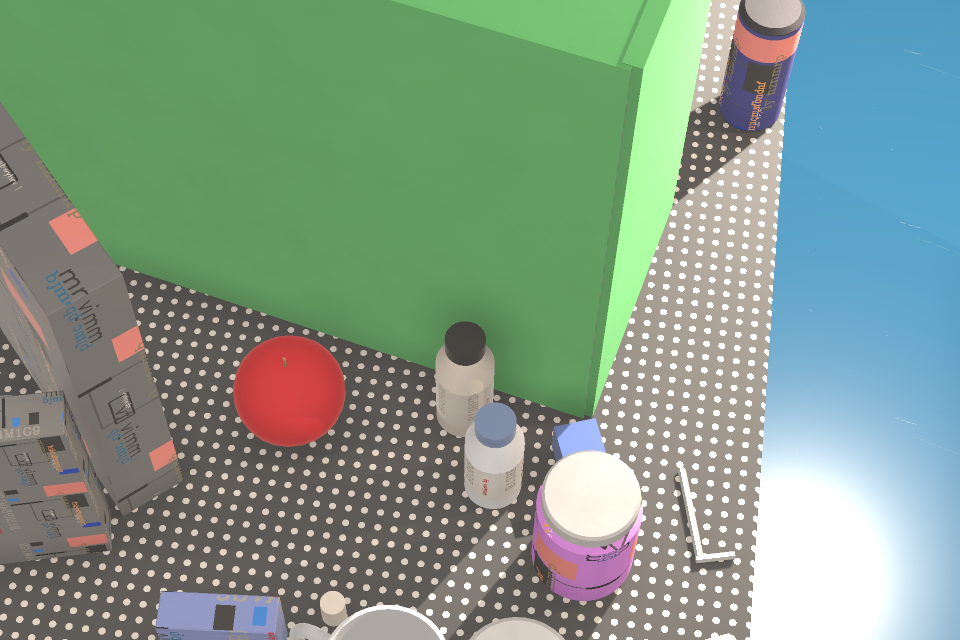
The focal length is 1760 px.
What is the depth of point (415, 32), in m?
1.043
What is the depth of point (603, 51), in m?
1.009
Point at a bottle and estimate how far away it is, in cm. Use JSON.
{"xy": [494, 457], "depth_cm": 126.1}
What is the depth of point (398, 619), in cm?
118.4
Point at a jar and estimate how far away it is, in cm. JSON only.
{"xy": [586, 525], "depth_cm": 120.2}
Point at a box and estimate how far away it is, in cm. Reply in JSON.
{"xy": [219, 617], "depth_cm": 120.4}
